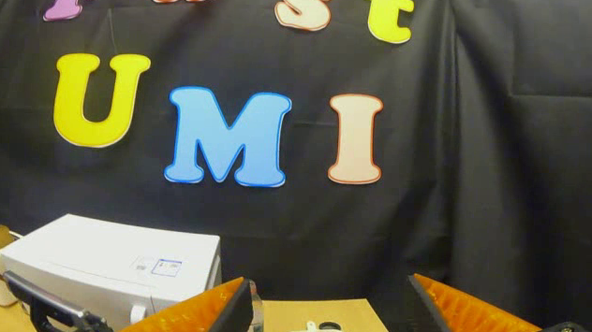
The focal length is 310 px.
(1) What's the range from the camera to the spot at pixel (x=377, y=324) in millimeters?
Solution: 637 millimetres
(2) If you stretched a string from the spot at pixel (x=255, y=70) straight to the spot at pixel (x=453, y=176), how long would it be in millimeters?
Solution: 681 millimetres
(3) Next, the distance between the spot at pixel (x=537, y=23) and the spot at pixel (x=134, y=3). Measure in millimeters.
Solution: 1242 millimetres
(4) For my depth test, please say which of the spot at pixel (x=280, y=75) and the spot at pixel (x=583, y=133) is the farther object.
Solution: The spot at pixel (x=280, y=75)
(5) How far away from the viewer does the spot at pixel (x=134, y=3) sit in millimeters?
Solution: 722 millimetres
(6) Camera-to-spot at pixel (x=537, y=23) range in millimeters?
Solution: 563 millimetres
